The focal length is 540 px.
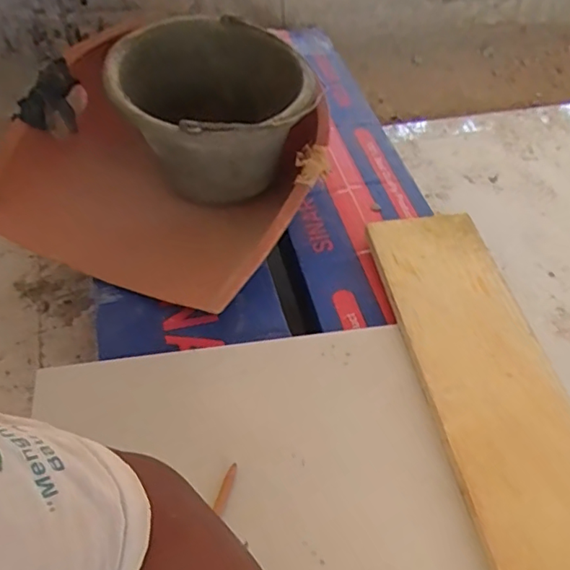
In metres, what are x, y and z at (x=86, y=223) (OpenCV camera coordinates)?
(-0.269, -0.081, 0.781)

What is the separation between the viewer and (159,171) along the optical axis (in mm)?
760

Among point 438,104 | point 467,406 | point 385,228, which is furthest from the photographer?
point 438,104

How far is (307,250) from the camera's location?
0.74 m

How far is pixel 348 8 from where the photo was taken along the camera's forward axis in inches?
52.32

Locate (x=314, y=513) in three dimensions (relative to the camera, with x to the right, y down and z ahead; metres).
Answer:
(0.029, 0.218, 0.490)

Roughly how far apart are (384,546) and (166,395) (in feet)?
0.92

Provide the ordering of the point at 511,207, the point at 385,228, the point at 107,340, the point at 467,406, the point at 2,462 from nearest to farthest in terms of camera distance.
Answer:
the point at 2,462, the point at 467,406, the point at 107,340, the point at 385,228, the point at 511,207

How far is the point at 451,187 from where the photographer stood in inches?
40.95

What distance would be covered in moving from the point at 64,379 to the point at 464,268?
493 millimetres

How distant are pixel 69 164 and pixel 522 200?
791 millimetres

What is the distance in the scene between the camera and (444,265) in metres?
0.69

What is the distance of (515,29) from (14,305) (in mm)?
1384

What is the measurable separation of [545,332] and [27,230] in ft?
2.48

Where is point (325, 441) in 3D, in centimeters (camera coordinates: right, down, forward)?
(4.2, 16.3, 54.0)

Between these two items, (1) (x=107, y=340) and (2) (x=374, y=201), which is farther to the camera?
(2) (x=374, y=201)

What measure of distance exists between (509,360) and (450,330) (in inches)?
2.97

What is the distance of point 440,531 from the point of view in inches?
18.07

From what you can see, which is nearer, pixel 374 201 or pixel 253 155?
pixel 253 155

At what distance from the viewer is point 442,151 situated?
1.12m

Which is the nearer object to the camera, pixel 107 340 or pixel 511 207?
pixel 107 340

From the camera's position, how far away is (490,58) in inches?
55.13

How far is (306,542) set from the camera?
47.3 cm
